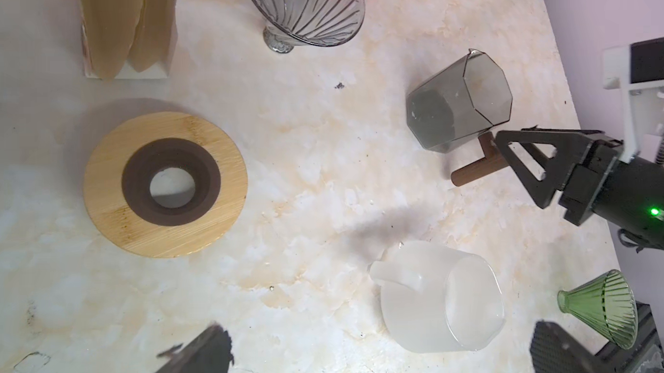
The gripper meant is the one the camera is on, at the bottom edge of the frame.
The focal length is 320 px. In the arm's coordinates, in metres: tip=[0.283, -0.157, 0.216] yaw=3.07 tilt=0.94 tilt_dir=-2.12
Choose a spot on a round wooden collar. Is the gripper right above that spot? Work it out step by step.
Round wooden collar: at (163, 140)
Going straight down, the gripper lands at: (237, 307)
Error right in the image ≈ -0.070 m
Error up in the image ≈ 0.109 m
Image right, in the arm's axes = (cos(yaw), sin(yaw)) = (cos(3.07), sin(3.07)) = (-0.997, 0.072)
Image up, in the arm's axes = (-sin(yaw), cos(yaw)) = (-0.072, -0.997)
Move = error right * image right + error up * image up = -0.070 * (-0.997, 0.072) + 0.109 * (-0.072, -0.997) = (0.062, -0.114) m
Target = tip + move = (0.283, -0.157) + (0.062, -0.114) = (0.345, -0.271) m
Length of the move = sqrt(0.062^2 + (-0.114)^2) = 0.130 m
Lined up (within 0.02 m)? 0.130 >= 0.02, so no
